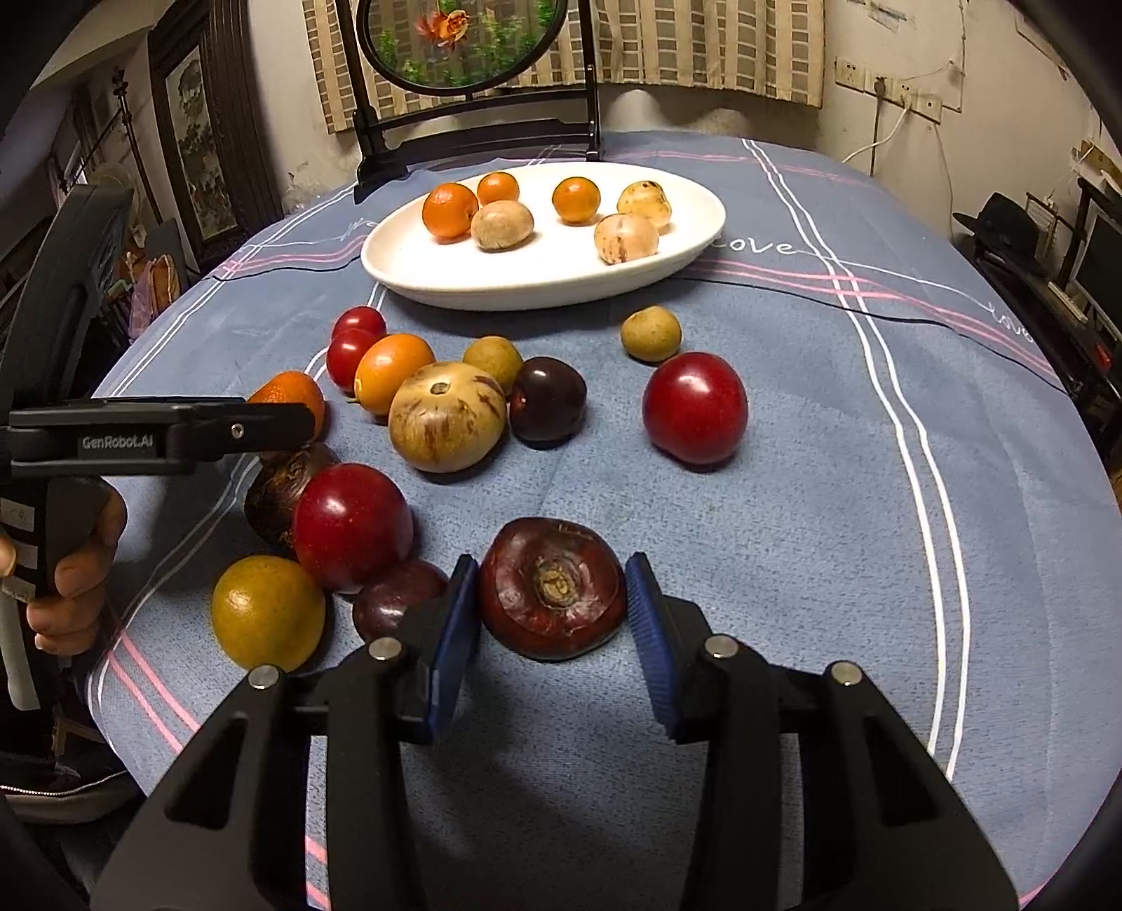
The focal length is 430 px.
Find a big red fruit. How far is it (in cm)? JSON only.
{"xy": [695, 400], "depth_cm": 13.4}
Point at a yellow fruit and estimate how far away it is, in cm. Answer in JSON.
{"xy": [266, 605], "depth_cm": 9.8}
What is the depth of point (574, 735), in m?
0.10
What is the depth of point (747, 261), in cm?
24.4
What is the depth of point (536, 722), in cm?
10.1
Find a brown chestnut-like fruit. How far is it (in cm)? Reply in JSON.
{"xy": [551, 580], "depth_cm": 11.0}
